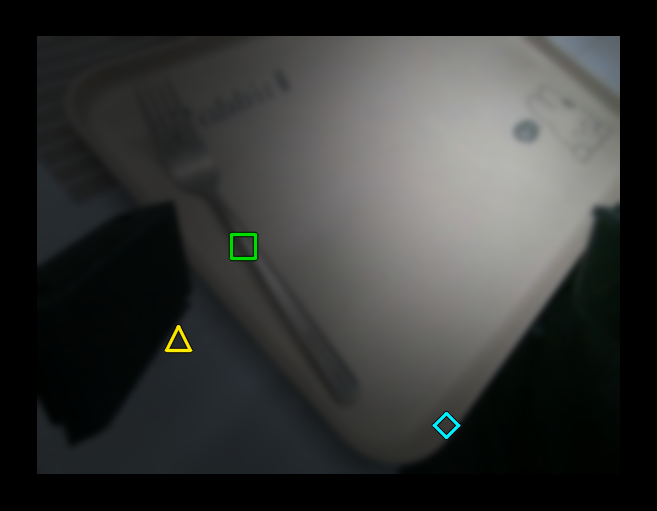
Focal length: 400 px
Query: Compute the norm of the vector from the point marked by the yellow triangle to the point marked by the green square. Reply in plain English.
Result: My estimate is 5.3 cm.
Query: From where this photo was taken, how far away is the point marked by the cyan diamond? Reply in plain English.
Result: About 17.7 cm.
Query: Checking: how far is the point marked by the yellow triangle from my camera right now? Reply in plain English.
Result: Depth: 18.3 cm.
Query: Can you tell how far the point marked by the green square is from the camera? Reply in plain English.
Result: About 20.5 cm.
